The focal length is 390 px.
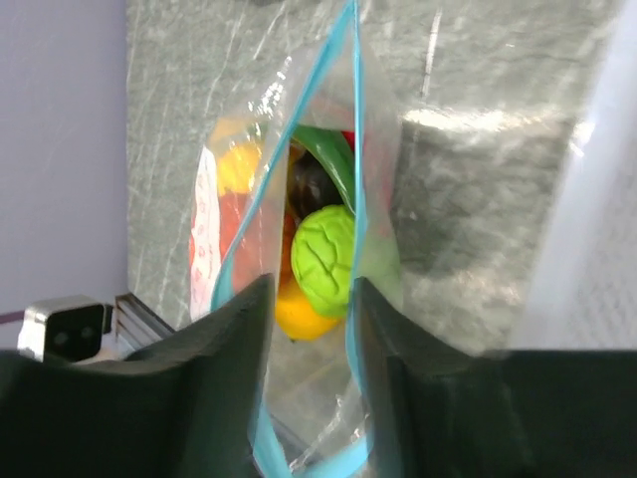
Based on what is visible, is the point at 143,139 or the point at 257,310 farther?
the point at 143,139

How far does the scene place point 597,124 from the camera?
0.119 metres

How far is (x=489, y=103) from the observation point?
0.239 m

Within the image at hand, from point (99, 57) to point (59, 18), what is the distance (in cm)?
6.2

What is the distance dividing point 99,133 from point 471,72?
57.3cm

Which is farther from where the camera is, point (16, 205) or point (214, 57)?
point (16, 205)

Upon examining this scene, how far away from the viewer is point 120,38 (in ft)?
1.923

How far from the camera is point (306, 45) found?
0.335 meters

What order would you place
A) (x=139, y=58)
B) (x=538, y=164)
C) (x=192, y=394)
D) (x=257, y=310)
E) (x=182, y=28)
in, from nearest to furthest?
1. (x=192, y=394)
2. (x=257, y=310)
3. (x=538, y=164)
4. (x=182, y=28)
5. (x=139, y=58)

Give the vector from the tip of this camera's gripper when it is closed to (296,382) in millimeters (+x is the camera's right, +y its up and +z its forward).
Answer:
(-25, -129, 245)

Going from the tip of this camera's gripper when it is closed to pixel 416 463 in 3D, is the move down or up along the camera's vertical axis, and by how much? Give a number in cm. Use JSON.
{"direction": "down", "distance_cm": 1.7}

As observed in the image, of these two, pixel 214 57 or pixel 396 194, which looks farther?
pixel 214 57

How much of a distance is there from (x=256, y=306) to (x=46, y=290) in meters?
0.645

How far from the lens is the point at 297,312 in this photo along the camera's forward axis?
0.935 ft

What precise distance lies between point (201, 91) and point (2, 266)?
39.8cm

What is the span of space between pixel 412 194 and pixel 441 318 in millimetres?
90

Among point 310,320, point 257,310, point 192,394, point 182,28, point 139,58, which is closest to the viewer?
point 192,394

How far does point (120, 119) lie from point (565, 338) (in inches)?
26.32

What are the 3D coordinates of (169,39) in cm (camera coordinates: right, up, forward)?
(-19.5, 24.6, 48.4)

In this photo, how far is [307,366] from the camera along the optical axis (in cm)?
38.1

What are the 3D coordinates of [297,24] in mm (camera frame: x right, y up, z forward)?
(-25, 185, 338)

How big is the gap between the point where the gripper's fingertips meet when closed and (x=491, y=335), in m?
0.161

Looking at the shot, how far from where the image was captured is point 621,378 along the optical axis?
3.2 centimetres

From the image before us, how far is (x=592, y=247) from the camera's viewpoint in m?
0.129

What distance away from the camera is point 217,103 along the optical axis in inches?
16.98

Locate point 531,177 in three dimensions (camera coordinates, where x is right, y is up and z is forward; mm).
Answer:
(121, 35, 228)

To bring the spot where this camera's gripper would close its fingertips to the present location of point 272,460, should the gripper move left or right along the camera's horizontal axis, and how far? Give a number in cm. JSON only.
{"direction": "left", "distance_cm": 2.1}
